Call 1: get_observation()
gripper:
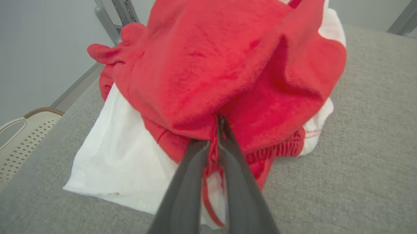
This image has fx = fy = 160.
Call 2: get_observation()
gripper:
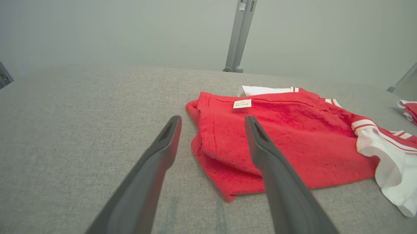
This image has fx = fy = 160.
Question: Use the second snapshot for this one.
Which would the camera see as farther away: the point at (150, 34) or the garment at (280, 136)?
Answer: The point at (150, 34).

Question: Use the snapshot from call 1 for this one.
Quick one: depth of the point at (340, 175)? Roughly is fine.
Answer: 11 cm, roughly.

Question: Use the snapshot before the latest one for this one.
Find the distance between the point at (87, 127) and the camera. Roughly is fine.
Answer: Estimated at 16 cm.

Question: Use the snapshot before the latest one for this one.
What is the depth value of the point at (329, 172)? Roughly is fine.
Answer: The camera is 12 cm from the point at (329, 172).

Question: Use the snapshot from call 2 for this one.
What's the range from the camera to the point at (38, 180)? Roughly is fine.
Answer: Roughly 16 cm from the viewpoint.

